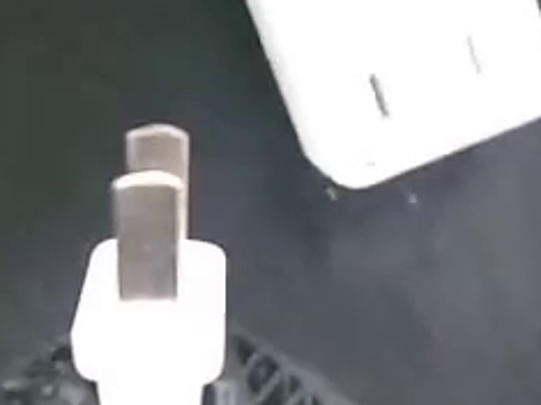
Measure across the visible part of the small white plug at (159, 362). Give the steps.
Physical size ~ 1.6 cm
Opposite edges: (74, 362), (222, 362)
Size in the image = 222 - 74 = 148 px
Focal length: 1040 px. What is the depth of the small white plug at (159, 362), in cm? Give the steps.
Depth = focal length * physical size / size in the image = 1040 * 1.6 / 148 = 11.2 cm
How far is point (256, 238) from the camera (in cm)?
14.3
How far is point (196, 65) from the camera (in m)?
0.14
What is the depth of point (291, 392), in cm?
11.5
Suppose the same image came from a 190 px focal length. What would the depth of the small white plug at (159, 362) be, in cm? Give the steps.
Depth = focal length * physical size / size in the image = 190 * 1.6 / 148 = 2.1 cm
